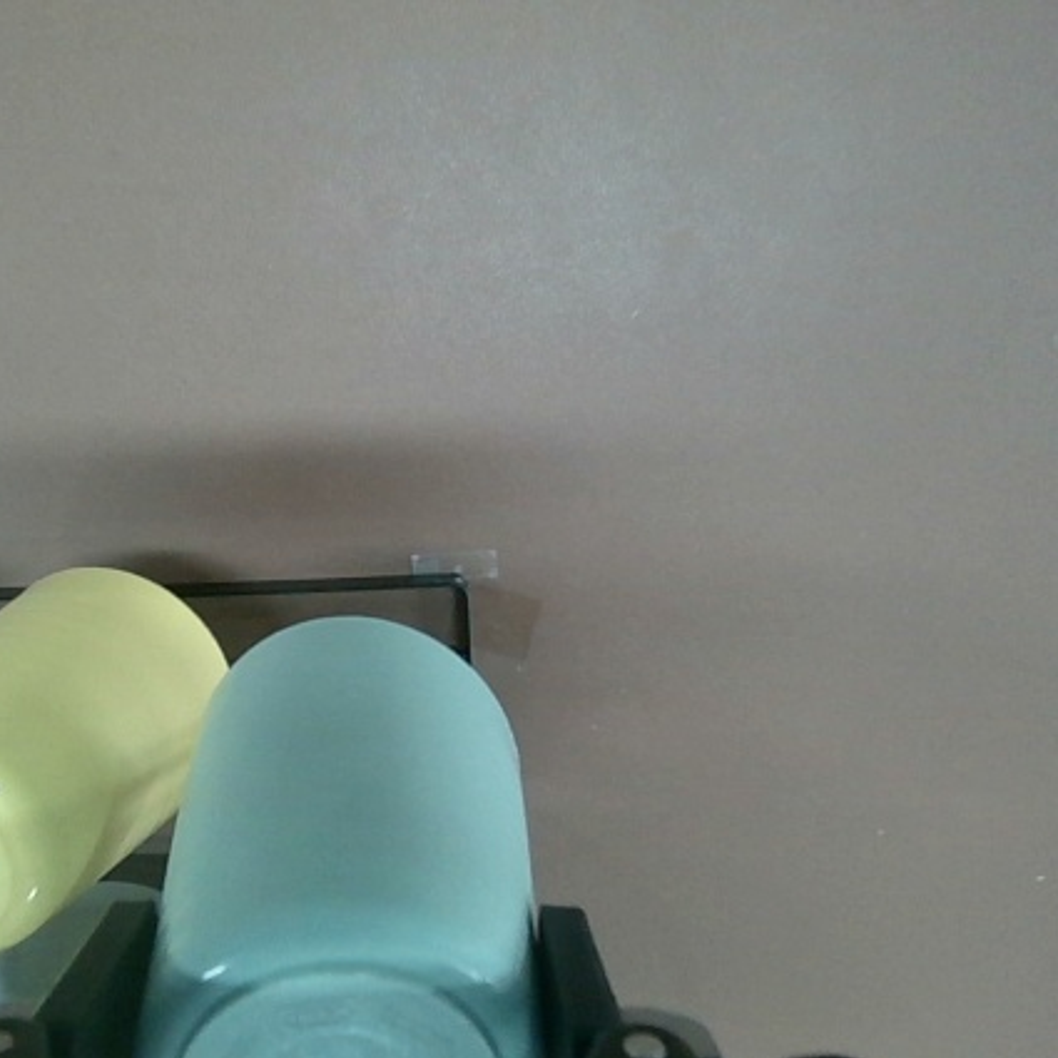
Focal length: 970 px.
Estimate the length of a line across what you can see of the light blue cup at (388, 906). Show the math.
Actual size ~ 5.6 cm
Edge pixels: (163, 906), (531, 906)
Size in pixels = 531 - 163 = 368 px
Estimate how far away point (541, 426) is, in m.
0.331
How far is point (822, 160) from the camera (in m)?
0.308
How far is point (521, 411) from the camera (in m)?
0.330
